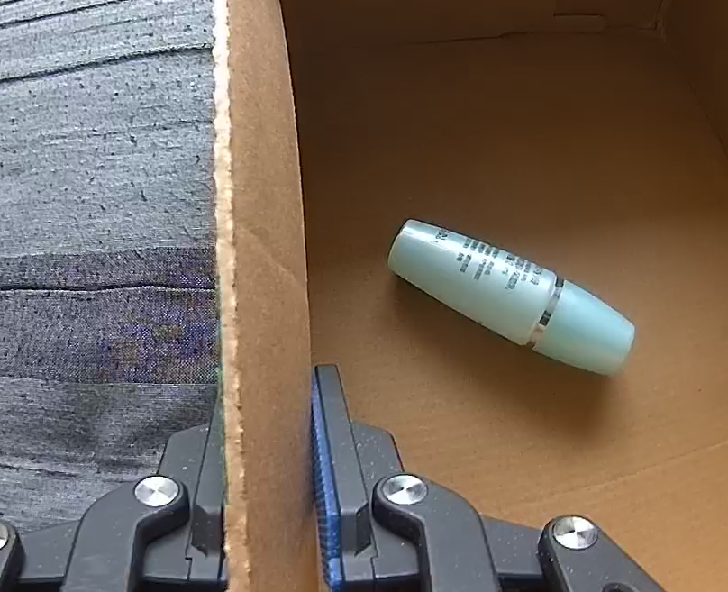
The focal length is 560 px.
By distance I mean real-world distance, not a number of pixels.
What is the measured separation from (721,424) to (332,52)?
0.762 ft

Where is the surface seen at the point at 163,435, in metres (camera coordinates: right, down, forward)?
(-0.066, 0.049, 0.176)

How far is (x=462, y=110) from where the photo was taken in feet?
0.745

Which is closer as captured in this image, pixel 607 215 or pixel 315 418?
pixel 315 418

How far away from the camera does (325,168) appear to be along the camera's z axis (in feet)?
0.707

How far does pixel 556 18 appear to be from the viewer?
0.239m

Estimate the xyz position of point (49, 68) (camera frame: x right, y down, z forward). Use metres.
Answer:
(-0.160, -0.116, 0.235)

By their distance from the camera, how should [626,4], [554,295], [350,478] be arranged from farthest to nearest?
[626,4] > [554,295] > [350,478]

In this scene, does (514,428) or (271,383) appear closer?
(271,383)

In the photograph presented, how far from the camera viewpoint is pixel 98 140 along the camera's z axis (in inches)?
8.64

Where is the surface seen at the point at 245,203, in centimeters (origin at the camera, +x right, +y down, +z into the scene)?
(-2.0, -1.6, 9.3)

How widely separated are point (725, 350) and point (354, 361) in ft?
0.498

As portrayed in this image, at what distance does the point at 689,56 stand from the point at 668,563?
0.753 ft

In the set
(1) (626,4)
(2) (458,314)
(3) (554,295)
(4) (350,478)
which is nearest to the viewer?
(4) (350,478)

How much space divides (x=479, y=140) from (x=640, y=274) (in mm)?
86

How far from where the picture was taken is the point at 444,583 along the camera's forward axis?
0.221ft

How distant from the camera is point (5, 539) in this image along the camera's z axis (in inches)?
2.44

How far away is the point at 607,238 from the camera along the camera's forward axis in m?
0.207

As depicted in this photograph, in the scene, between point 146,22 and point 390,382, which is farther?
point 146,22

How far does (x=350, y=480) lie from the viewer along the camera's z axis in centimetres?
8.8

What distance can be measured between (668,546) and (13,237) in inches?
11.38

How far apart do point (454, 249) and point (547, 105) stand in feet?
0.324

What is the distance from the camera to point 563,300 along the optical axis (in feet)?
0.561
